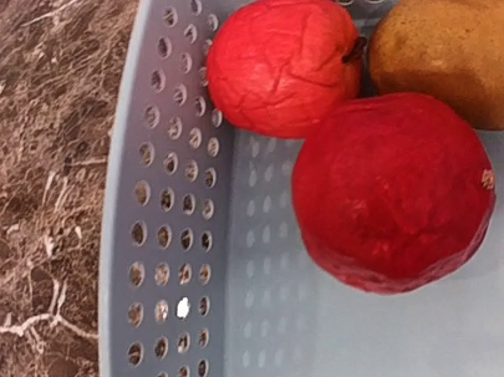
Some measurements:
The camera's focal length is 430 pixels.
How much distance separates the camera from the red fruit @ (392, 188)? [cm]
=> 12.3 centimeters
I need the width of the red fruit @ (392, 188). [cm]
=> 6.7 centimeters
